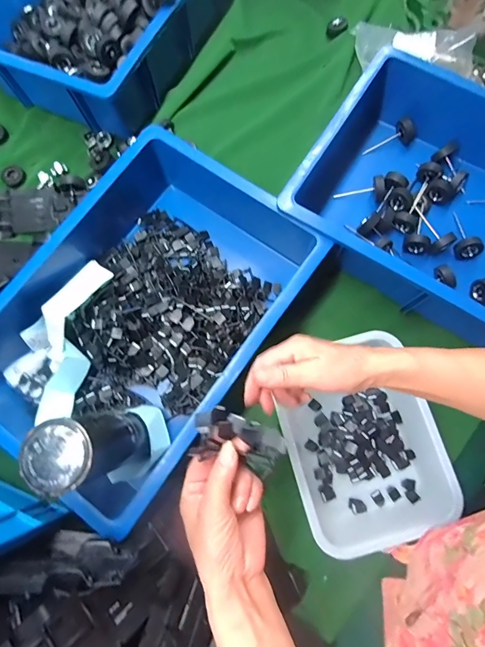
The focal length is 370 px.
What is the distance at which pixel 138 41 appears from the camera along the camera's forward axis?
1.854ft

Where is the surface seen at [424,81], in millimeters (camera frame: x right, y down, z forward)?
(264, -350, 533)

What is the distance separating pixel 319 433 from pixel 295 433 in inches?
1.34

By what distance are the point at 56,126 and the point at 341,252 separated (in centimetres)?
56.6

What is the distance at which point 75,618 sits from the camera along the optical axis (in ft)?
1.10

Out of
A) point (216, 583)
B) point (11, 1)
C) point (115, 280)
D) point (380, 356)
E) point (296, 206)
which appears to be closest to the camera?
point (216, 583)

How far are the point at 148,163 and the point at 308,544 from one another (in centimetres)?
63.2

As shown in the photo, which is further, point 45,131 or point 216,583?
point 45,131

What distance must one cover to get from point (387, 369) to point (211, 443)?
17.2 centimetres

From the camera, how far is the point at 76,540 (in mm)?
436

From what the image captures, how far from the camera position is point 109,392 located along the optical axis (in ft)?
1.73

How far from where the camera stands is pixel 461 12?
0.64 metres

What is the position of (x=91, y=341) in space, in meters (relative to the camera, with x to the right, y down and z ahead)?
(-0.213, 0.026, 0.518)

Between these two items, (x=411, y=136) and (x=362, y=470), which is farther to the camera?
(x=411, y=136)

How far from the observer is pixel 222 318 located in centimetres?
52.1

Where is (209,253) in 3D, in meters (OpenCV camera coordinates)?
(-0.051, -0.110, 0.576)

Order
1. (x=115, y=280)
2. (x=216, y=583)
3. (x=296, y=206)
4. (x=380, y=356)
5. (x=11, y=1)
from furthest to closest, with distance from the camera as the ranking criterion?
(x=11, y=1), (x=115, y=280), (x=296, y=206), (x=380, y=356), (x=216, y=583)

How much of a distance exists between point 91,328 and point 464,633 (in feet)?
1.62

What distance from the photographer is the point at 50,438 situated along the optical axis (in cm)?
31.7

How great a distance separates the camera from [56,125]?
667 mm

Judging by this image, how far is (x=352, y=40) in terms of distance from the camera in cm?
65.4

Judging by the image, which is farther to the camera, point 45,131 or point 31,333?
point 45,131

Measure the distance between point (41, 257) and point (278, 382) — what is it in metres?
0.37
